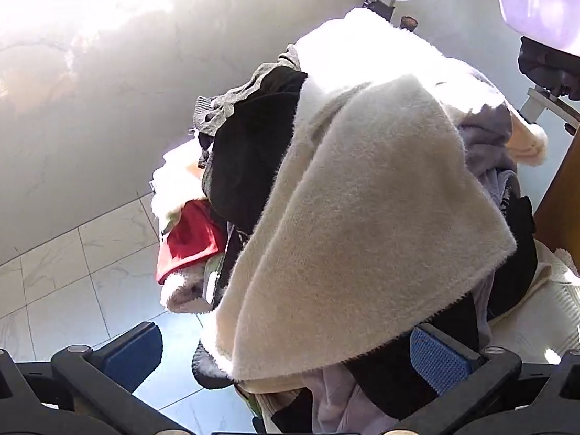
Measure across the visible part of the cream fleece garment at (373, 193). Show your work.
Actual size ≈ 28.4 cm
Endpoints: (230, 278), (461, 142)
Apparent size = sqrt((461 - 230)^2 + (278 - 142)^2) = 268 px
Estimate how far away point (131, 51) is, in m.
1.162
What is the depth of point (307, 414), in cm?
47.0
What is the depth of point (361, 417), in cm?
37.9
